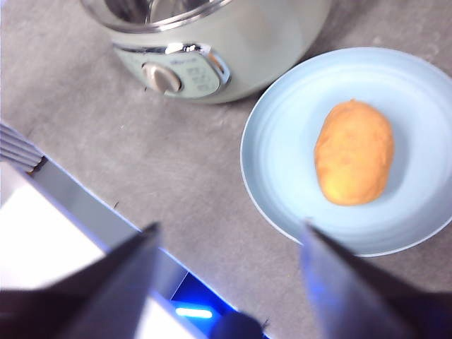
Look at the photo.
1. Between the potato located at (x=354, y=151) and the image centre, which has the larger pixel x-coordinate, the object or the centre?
the object
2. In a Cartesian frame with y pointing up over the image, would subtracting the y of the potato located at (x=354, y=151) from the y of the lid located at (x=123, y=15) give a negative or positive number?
positive
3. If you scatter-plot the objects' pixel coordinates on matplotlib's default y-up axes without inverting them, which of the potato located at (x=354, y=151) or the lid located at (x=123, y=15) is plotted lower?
the lid
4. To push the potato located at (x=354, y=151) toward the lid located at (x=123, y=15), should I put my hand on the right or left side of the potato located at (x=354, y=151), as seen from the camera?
right
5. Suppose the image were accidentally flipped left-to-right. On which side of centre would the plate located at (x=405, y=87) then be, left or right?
left
